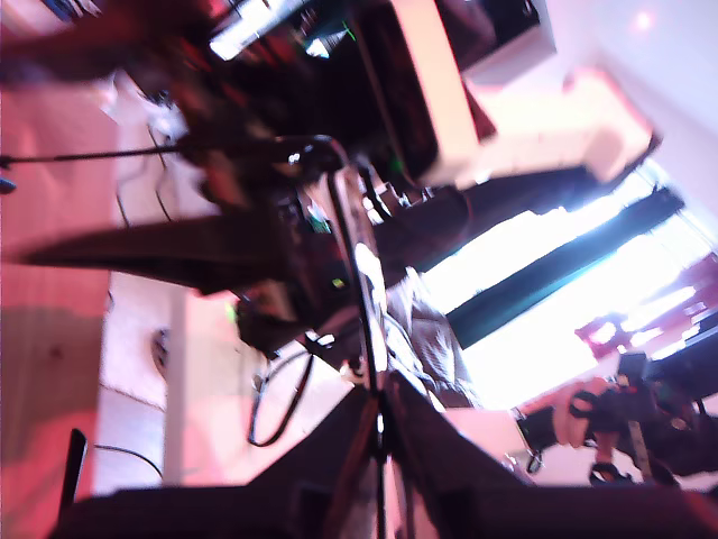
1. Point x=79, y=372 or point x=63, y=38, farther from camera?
Point x=79, y=372.
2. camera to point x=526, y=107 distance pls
37.4 centimeters.
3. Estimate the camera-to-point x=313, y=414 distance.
56.6 centimeters.
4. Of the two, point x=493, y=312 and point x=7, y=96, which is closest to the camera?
Point x=7, y=96.
